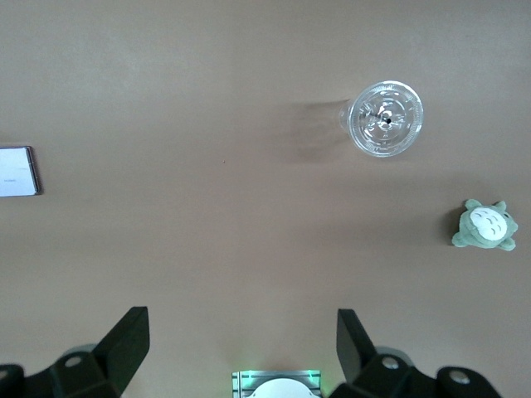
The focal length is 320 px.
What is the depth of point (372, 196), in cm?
59.8
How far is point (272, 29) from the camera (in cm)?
51.7
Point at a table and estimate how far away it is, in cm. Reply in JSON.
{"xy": [241, 349], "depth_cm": 68.8}
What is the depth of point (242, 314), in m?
0.662
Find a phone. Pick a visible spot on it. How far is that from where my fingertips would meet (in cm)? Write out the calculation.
Where the fingertips would meet: pixel (246, 317), depth ≈ 16.4 cm
Phone: pixel (18, 172), depth ≈ 55.4 cm
Ahead = object depth - fingertip depth = 55.4 - 16.4 = 39.0 cm
Right of the fingertips ≈ -42.3 cm
Down from the fingertips ≈ -10.9 cm
Distance = √(ahead² + right² + down²) = √(39.0² + (-42.3)² + (-10.9)²) = 58.6 cm
